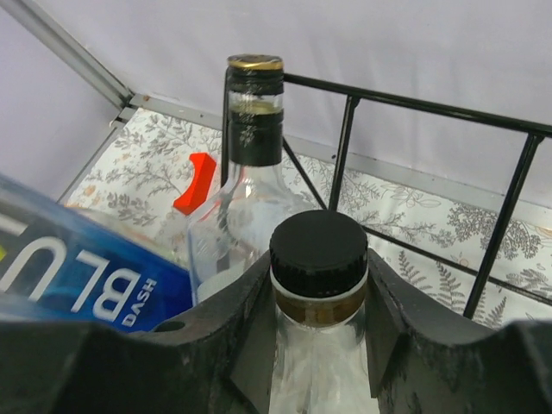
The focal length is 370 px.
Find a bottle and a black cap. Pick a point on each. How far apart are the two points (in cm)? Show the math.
Bottle: at (320, 385), depth ≈ 15.8 cm
Black cap: at (317, 249), depth ≈ 11.2 cm
Difference in the image plane ≈ 6.3 cm
Depth difference = 15.8 - 11.2 = 4.6 cm
Straight-line distance = √(difference in the image plane² + depth difference²) = √(6.3² + 4.6²) = 7.8 cm
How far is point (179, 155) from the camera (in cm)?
51.2
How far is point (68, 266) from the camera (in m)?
0.19
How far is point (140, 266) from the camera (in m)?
0.23
